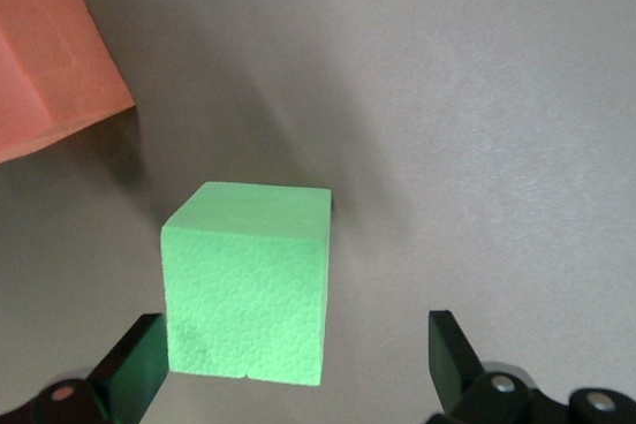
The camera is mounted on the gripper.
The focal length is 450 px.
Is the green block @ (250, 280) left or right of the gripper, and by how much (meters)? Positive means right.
-0.016
